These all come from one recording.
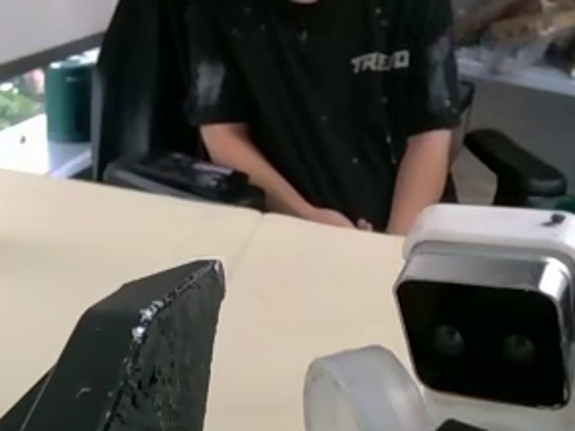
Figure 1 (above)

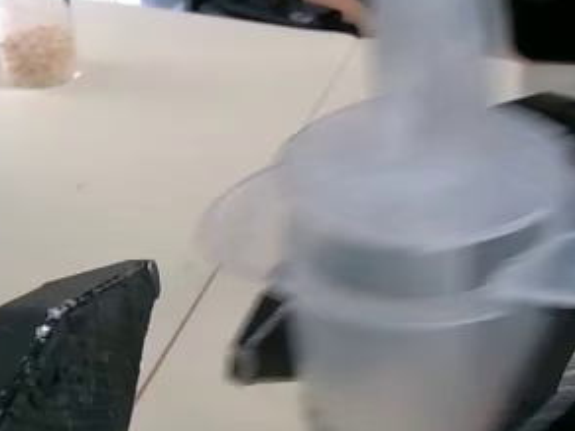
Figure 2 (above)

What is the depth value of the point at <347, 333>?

9.7 centimetres

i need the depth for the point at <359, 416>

10.5 centimetres

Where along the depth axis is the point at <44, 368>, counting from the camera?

7.2 centimetres

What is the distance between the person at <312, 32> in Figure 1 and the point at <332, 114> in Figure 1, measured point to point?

12.2 centimetres

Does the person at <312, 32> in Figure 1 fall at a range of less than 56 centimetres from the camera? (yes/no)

no

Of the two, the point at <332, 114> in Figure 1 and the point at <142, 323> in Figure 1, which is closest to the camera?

the point at <142, 323> in Figure 1

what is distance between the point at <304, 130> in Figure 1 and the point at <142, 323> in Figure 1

109.1 centimetres

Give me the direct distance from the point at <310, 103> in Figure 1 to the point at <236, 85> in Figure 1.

11.7 centimetres

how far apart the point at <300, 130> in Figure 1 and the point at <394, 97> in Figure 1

15.0 centimetres

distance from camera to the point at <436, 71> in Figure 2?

9.9 centimetres

